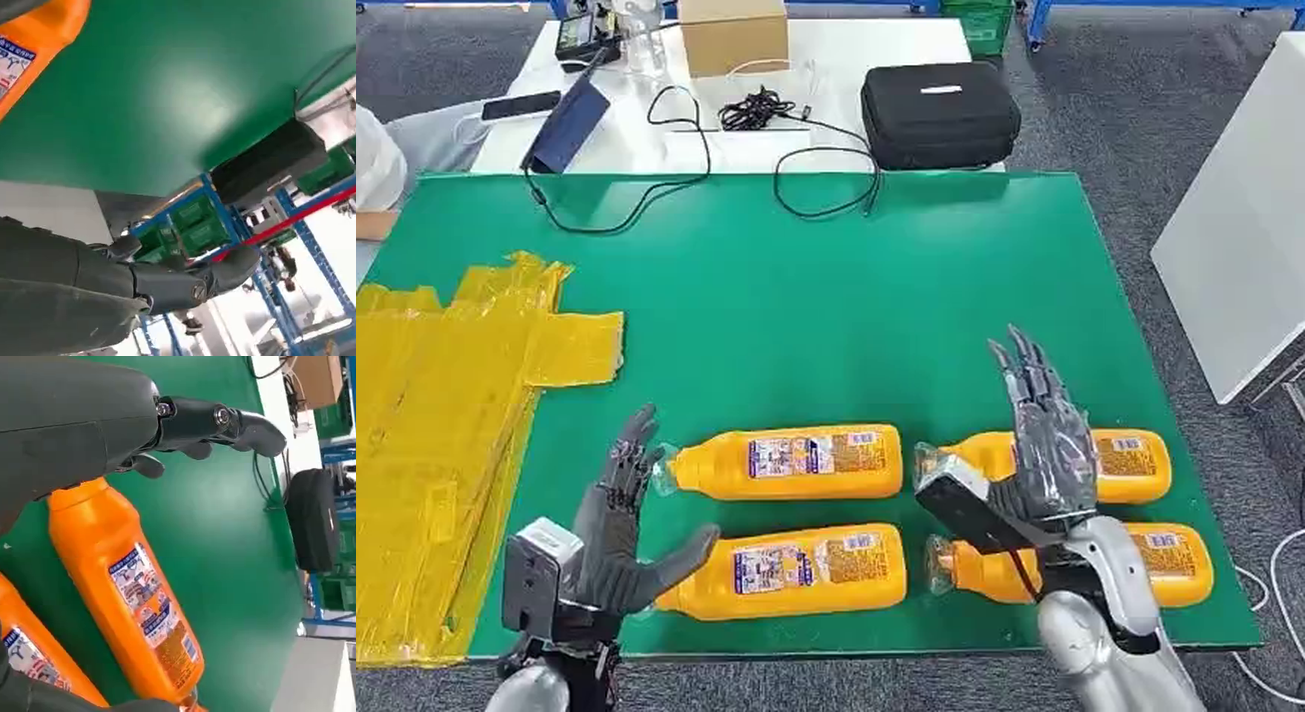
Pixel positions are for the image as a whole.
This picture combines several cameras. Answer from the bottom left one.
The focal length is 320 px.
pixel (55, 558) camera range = 312 millimetres
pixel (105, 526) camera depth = 286 millimetres
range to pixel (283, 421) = 802 millimetres
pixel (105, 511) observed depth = 287 millimetres
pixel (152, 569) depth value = 325 millimetres
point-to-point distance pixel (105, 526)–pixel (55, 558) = 66 millimetres
